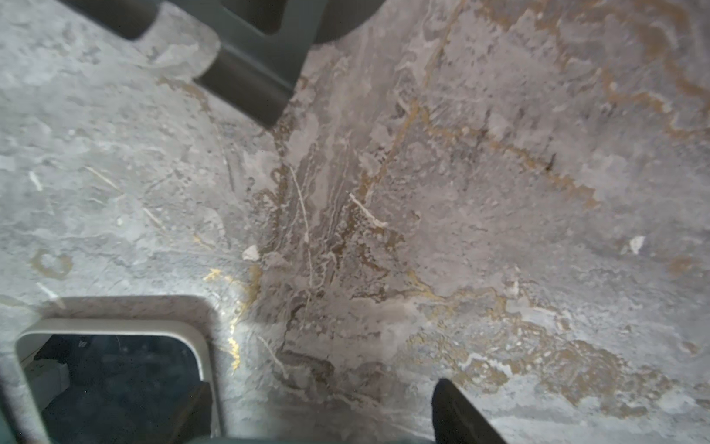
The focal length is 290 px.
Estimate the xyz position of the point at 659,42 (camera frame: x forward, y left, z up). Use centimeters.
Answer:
(10.3, -9.2, 5.1)

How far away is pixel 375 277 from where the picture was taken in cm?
11.3

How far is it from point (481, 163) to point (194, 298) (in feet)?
0.377

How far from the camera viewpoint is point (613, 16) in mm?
99

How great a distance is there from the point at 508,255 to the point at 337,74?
3.44 inches

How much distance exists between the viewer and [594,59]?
102mm

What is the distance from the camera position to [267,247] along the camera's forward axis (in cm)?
10.5

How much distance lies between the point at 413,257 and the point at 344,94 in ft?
0.194

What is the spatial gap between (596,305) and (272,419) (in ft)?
0.466

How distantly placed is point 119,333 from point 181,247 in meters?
0.036

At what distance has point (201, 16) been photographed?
0.067 meters

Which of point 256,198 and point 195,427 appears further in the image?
point 256,198

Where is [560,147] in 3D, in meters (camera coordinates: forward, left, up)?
(0.108, -0.068, 0.023)

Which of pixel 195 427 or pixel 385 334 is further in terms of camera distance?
pixel 385 334

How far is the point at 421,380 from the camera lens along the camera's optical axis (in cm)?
12.9

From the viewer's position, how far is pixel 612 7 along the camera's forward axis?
0.098m

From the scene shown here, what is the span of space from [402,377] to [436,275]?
0.150 feet

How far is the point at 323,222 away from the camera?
105mm

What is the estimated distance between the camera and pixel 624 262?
124mm

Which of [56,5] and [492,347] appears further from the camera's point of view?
[492,347]

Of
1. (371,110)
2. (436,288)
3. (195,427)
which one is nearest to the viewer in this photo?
(195,427)

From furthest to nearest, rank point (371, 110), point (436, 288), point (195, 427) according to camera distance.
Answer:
point (436, 288)
point (371, 110)
point (195, 427)

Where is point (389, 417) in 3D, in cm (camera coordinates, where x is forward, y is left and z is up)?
(13.2, -1.5, -8.3)
